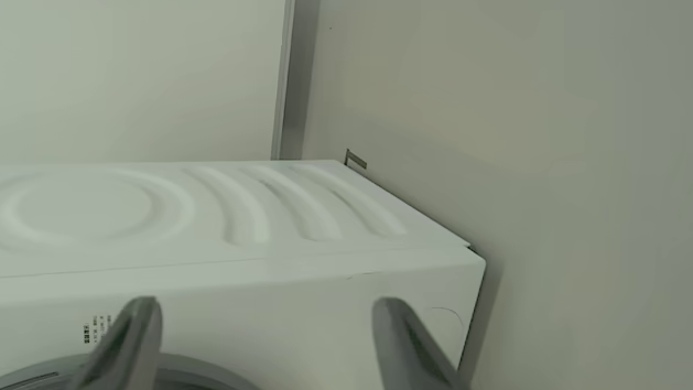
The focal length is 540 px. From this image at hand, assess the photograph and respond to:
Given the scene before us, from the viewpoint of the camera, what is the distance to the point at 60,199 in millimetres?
662

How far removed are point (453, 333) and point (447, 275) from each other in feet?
0.21

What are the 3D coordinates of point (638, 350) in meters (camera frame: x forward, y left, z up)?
(0.513, -0.260, -0.141)

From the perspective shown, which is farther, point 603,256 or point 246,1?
point 246,1

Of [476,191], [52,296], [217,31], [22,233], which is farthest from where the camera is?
[217,31]

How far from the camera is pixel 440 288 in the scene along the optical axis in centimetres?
61.6

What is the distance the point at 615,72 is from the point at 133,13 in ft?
2.42

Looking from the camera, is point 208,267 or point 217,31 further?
point 217,31

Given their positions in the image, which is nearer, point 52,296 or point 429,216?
point 52,296

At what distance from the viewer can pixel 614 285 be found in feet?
1.79

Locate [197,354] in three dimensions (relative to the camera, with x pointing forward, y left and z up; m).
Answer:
(0.504, 0.146, -0.155)

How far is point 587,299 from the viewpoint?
57.0 cm

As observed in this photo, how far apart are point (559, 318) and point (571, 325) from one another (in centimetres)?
1.8

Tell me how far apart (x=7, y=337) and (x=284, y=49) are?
0.79 meters

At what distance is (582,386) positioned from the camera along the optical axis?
21.94 inches

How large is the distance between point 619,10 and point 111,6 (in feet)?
2.44

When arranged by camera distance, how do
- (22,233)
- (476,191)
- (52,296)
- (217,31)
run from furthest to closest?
1. (217,31)
2. (476,191)
3. (22,233)
4. (52,296)

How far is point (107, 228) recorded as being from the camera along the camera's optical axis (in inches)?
23.80

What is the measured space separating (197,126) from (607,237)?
739 millimetres

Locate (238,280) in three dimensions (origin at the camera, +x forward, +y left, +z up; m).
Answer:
(0.519, 0.106, -0.081)

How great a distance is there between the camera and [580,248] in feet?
1.93

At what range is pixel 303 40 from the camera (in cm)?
114.4

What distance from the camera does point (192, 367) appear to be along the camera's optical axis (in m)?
0.50
